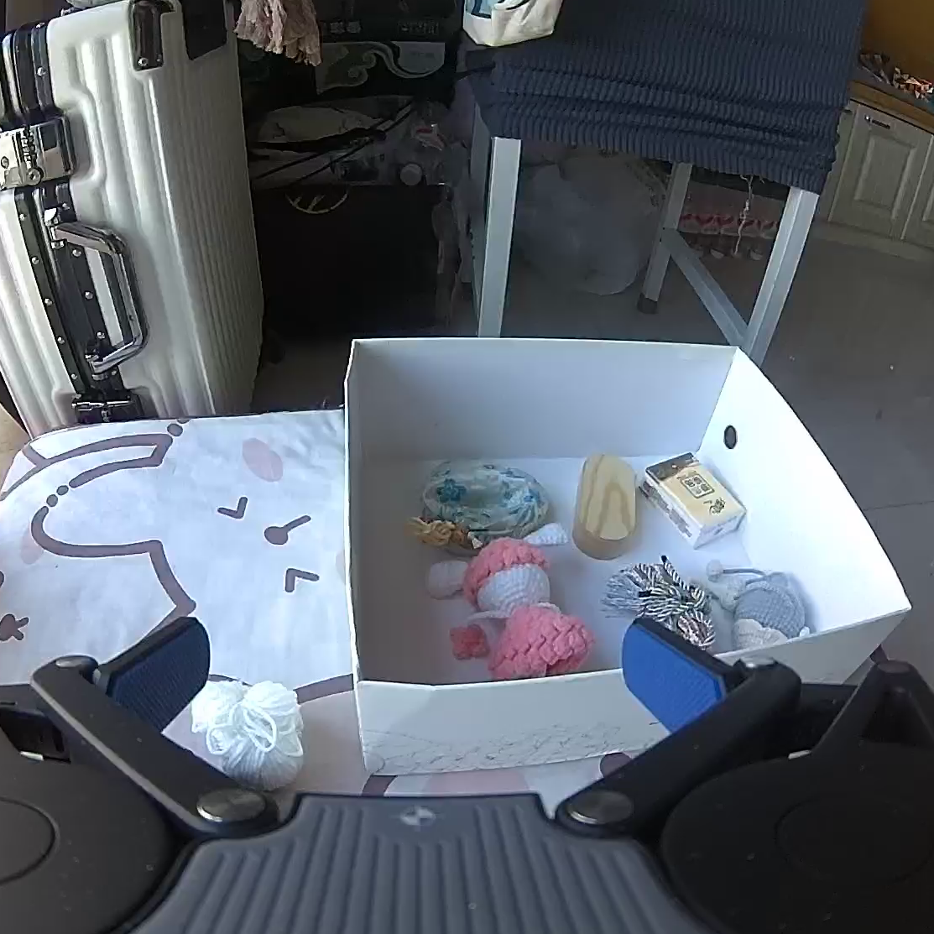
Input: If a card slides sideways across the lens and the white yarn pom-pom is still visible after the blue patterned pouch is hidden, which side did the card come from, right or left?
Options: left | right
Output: right
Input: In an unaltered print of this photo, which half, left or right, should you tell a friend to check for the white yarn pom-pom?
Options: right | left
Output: left
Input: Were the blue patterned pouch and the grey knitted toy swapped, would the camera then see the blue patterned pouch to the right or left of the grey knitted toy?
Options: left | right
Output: right
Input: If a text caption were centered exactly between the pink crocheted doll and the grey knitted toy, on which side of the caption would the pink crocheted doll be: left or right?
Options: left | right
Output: left
